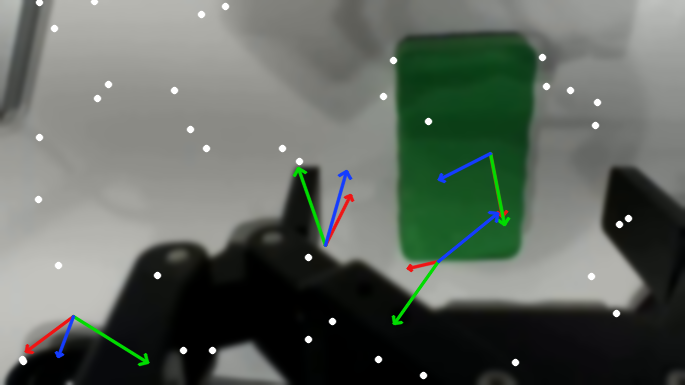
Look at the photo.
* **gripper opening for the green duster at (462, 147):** 5.6 centimeters
